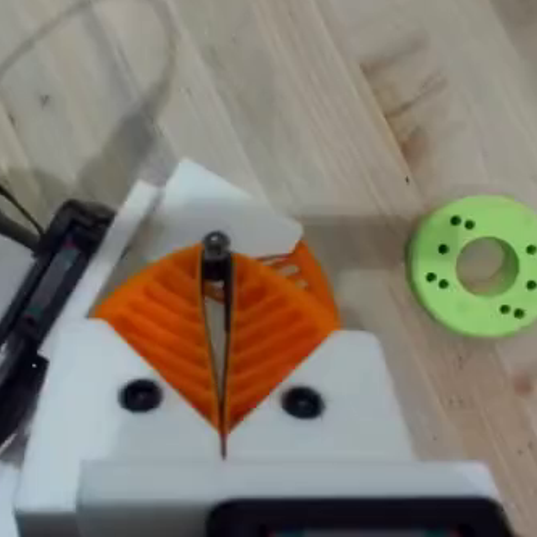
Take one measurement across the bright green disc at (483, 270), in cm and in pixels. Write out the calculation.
True size ≈ 8.7 cm
Endpoints: (483, 195), (483, 336)
Size in pixels = 336 - 195 = 141 px
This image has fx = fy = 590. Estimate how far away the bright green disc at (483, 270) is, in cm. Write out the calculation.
Depth = focal length × true size / size in pixels = 590 × 8.7 / 141 = 36.4 cm
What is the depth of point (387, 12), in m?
0.385
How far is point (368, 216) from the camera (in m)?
0.388
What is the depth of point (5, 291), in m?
0.202
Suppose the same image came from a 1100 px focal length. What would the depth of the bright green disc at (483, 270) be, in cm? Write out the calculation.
Depth = focal length × true size / size in pixels = 1100 × 8.7 / 141 = 67.9 cm
